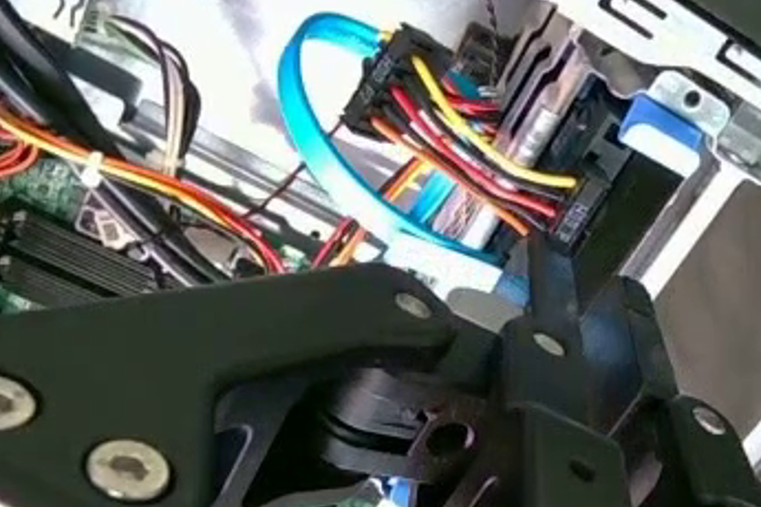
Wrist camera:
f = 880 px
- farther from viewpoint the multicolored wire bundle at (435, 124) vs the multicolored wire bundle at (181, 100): The multicolored wire bundle at (181, 100)
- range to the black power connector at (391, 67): 17.6 centimeters
